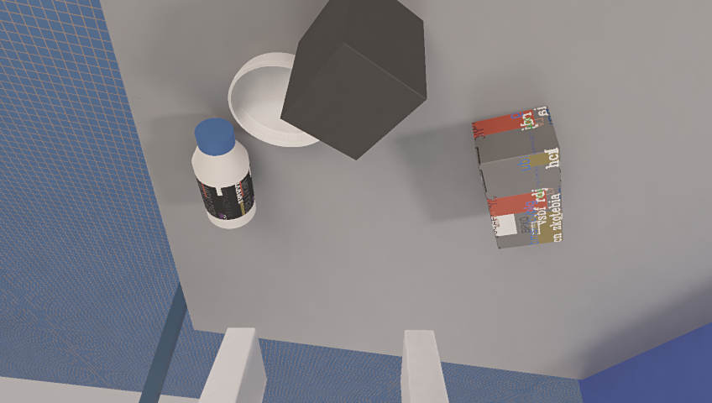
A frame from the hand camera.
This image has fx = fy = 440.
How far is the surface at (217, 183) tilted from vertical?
About 85°
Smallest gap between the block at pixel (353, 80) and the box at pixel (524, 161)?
About 9.1 cm
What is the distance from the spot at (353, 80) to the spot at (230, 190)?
About 18.5 cm
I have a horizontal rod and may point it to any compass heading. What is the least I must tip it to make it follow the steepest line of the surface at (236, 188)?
About 42°
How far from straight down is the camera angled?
About 53°
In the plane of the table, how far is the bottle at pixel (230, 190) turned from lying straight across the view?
About 85°
